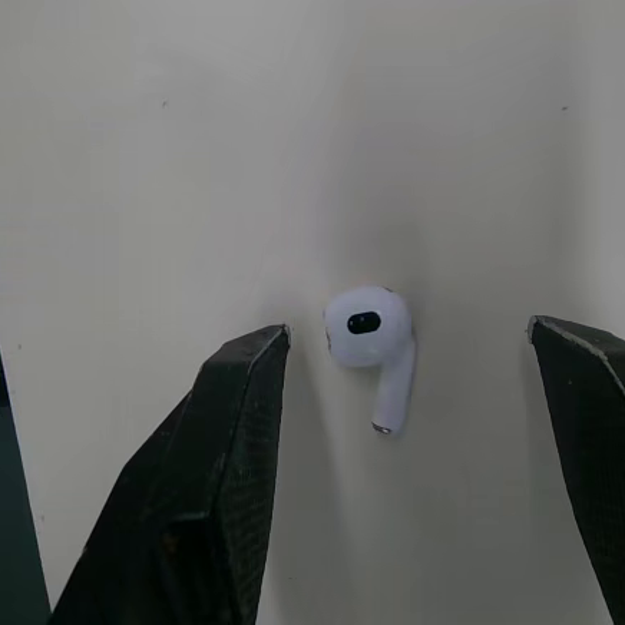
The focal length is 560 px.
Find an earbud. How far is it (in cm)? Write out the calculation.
Position in the image: (367, 320)
Edge pixels: (361, 287), (387, 434)
Apparent span = √((387 - 361)² + (434 - 287)²) = 149 px
Actual span ≈ 3.0 cm
Distance = focal length · actual span / apparent span = 560 · 3.0 / 149 = 11.3 cm
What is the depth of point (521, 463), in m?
0.11
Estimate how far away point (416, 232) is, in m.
0.11
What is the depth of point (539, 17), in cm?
10.3
